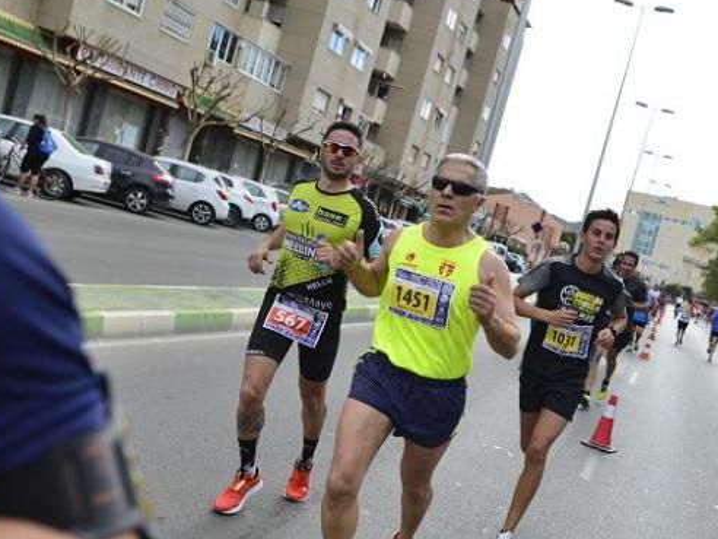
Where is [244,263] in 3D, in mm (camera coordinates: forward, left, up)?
(21028, 2313, 100)

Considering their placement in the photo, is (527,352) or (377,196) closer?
(527,352)

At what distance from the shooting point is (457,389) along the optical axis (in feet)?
14.1

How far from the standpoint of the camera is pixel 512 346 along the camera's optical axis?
4160 mm

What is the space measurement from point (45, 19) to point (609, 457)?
81.8ft

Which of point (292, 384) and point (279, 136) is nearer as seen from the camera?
point (292, 384)

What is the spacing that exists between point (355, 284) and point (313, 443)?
156 centimetres

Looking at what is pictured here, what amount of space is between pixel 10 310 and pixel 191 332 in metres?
10.8

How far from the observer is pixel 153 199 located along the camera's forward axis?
85.9 feet

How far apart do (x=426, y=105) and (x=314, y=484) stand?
175 feet

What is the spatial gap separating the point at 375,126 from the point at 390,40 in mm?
4935

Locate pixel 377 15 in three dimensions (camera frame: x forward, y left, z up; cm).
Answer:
(5017, -100, 1251)

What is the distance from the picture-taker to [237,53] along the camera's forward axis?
132 feet

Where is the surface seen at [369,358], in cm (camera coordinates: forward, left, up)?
(436, -5, -39)

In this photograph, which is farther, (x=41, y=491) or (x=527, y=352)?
(x=527, y=352)

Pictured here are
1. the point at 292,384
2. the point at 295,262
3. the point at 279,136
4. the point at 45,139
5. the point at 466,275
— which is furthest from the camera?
the point at 279,136

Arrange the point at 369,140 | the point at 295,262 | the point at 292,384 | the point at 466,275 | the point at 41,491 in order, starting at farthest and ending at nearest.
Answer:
the point at 369,140 > the point at 292,384 > the point at 295,262 > the point at 466,275 > the point at 41,491

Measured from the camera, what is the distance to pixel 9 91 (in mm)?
29856

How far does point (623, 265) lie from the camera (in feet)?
41.7

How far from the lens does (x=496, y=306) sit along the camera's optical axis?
13.3ft

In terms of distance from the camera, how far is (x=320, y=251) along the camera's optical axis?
4472 millimetres

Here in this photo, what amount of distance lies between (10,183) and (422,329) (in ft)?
63.8

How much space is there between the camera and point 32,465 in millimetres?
955
